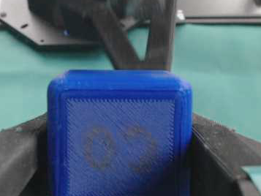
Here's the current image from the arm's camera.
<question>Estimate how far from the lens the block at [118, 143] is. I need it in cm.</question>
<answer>12.7 cm</answer>
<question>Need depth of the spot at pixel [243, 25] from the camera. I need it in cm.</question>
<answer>64.1 cm</answer>
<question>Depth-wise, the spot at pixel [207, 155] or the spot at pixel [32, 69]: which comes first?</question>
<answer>the spot at pixel [207, 155]</answer>
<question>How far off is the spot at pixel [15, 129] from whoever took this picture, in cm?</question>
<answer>13.7 cm</answer>
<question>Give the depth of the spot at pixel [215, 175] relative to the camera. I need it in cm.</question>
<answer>12.0 cm</answer>
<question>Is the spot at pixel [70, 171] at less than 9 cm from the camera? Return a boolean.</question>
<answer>false</answer>
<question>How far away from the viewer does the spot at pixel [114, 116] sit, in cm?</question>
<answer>12.6 cm</answer>
